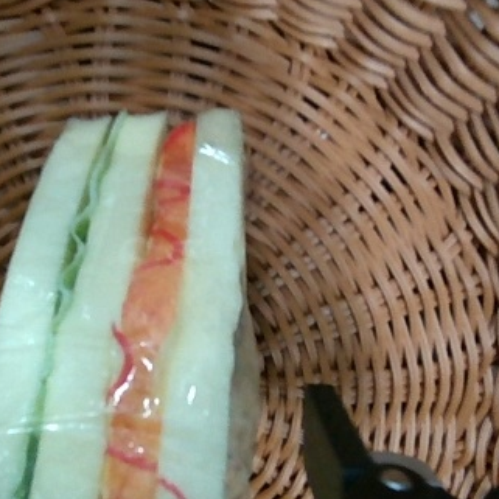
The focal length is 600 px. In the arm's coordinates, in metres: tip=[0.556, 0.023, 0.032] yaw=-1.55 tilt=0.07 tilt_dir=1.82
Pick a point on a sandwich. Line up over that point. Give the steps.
Sandwich: at (129, 336)
Where the gripper would land: (151, 367)
Offset right in the image: about 0.004 m
Offset up in the image: about 0.035 m
Image right, in the arm's axes = (cos(yaw), sin(yaw)) = (cos(-1.55), sin(-1.55)) = (0.021, -1.000)
Image up, in the arm's axes = (-sin(yaw), cos(yaw)) = (1.000, 0.021)
Move = offset right * image right + offset up * image up = 0.004 * (0.021, -1.000) + 0.035 * (1.000, 0.021) = (0.035, -0.003) m
Goal = tip + move = (0.556, 0.023) + (0.035, -0.003) = (0.591, 0.020) m
Length of the move = sqrt(0.035^2 + (-0.003)^2) = 0.035 m
Lined up before the move (within 0.02 m)? 0.035 >= 0.02, so no
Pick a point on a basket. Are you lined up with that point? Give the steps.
Basket: at (432, 134)
Where the gripper would land: (151, 367)
Offset right in the image: about 0.077 m
Offset up in the image: about 0.069 m
Image right, in the arm's axes = (cos(yaw), sin(yaw)) = (cos(-1.55), sin(-1.55)) = (0.021, -1.000)
Image up, in the arm's axes = (-sin(yaw), cos(yaw)) = (1.000, 0.021)
Move = offset right * image right + offset up * image up = 0.077 * (0.021, -1.000) + 0.069 * (1.000, 0.021) = (0.071, -0.076) m
Goal = tip + move = (0.556, 0.023) + (0.071, -0.076) = (0.627, -0.053) m
Length of the move = sqrt(0.071^2 + (-0.076)^2) = 0.104 m
Lined up (within 0.02 m)? 0.104 >= 0.02, so no
